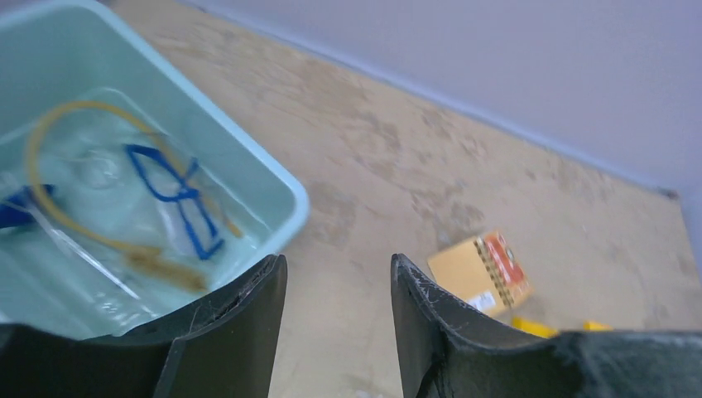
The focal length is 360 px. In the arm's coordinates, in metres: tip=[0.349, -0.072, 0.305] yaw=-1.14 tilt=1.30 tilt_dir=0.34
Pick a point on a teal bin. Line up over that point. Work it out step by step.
Teal bin: pixel (248, 141)
Going straight down, the gripper lands at: (261, 332)
Gap right in the picture ≈ -0.044 m
Gap up in the picture ≈ 0.142 m
Picture right, in the arm's axes = (cos(yaw), sin(yaw)) = (cos(-1.14), sin(-1.14)) = (0.418, -0.909)
Picture up, in the arm's axes = (-sin(yaw), cos(yaw)) = (0.909, 0.418)
Move = gap right · picture right + gap up · picture up = -0.044 · (0.418, -0.909) + 0.142 · (0.909, 0.418) = (0.111, 0.099) m
New position = tip + move = (0.349, -0.072) + (0.111, 0.099) = (0.460, 0.027) m
Length of the move = √(0.111² + 0.099²) = 0.149 m
Lined up before moving (within 0.02 m)? 0.149 ≥ 0.02, so no
